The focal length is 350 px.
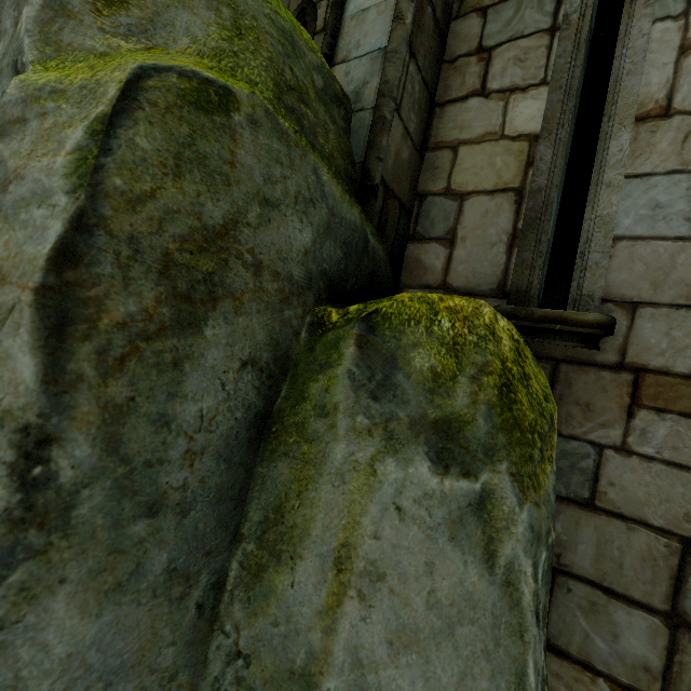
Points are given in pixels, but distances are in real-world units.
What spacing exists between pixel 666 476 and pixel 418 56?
2.36 meters

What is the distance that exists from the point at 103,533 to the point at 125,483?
0.10m

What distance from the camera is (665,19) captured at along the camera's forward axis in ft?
5.27

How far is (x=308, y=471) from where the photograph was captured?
0.98m

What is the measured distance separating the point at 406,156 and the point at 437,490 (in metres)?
1.79

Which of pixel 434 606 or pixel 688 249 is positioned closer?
pixel 434 606

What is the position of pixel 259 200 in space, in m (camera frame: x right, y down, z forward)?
(-0.27, -0.45, 1.08)

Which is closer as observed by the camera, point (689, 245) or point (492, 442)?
point (492, 442)

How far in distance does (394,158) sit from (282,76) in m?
0.74

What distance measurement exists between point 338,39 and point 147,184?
1.93m

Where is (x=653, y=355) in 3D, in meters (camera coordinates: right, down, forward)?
(1.30, 0.04, 1.46)

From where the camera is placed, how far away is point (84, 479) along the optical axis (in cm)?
70

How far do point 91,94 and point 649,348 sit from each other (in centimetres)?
212

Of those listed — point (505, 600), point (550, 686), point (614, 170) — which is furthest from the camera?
point (614, 170)

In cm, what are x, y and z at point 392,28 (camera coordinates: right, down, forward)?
(25, -166, 181)

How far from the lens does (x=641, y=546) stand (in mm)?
1365

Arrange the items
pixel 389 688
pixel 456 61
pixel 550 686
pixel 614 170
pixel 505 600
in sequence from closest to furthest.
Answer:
1. pixel 389 688
2. pixel 505 600
3. pixel 550 686
4. pixel 614 170
5. pixel 456 61

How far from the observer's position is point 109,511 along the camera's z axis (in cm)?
73

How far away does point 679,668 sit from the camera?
1.25 metres

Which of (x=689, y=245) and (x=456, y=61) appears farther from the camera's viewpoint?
(x=456, y=61)

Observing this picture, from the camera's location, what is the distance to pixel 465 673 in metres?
0.85

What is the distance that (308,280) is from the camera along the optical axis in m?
1.26

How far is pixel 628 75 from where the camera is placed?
5.39 ft
